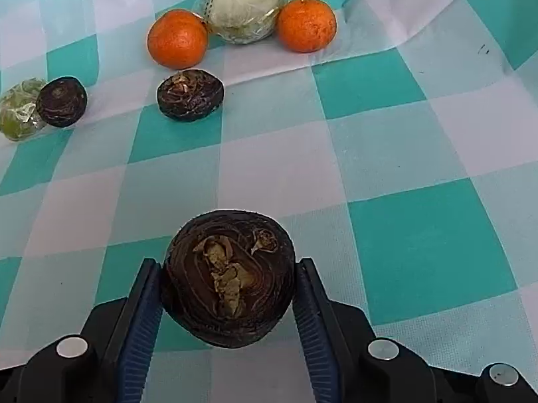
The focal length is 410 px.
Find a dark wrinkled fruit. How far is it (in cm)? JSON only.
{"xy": [230, 262], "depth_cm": 10.8}
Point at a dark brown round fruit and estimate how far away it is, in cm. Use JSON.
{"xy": [64, 100], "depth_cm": 28.1}
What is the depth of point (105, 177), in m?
0.23
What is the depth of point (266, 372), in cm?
12.8
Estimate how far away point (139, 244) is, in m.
0.19
